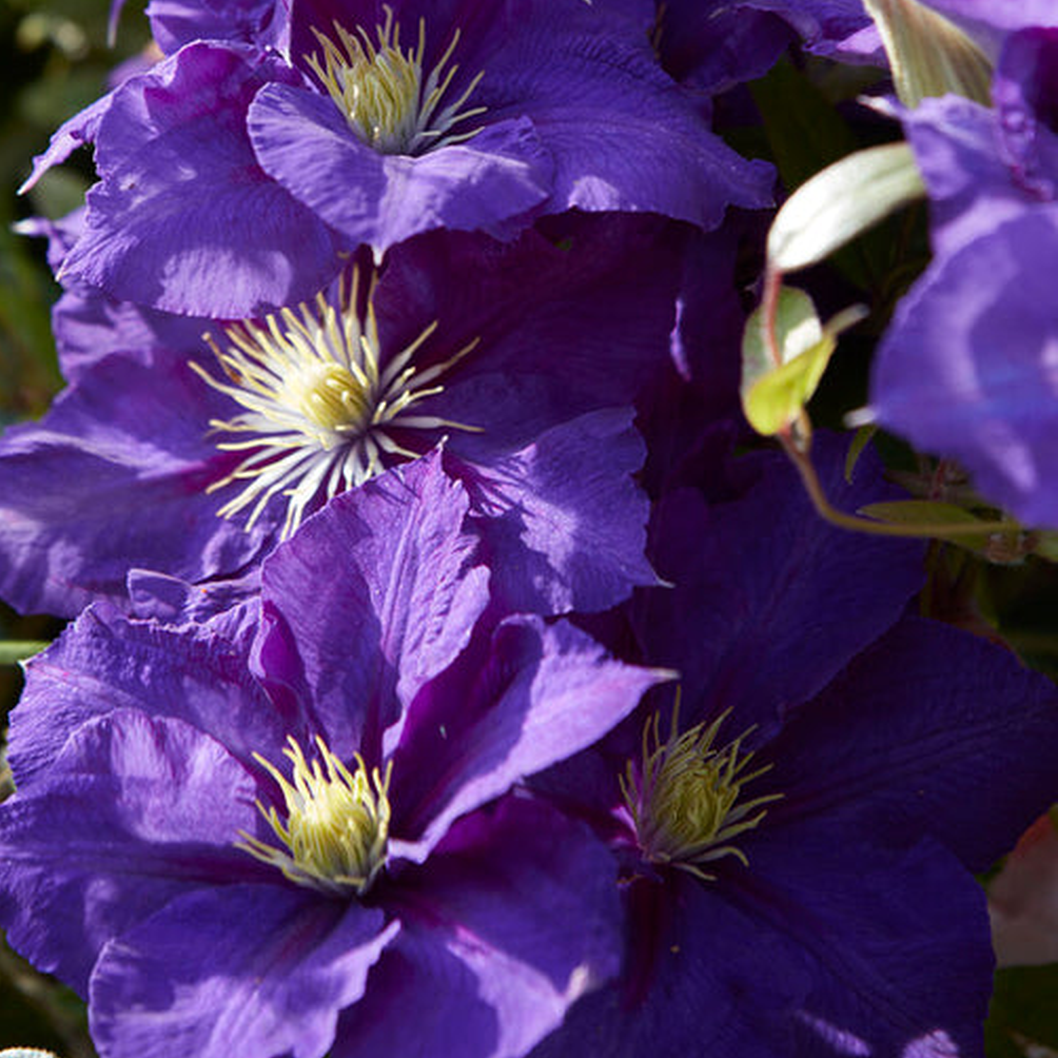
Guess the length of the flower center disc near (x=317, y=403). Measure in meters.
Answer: 0.038
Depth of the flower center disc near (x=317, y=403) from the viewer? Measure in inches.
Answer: 14.7
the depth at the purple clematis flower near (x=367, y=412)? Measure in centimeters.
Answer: 37.6
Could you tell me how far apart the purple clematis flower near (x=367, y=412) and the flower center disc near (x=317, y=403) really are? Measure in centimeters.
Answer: 0.8
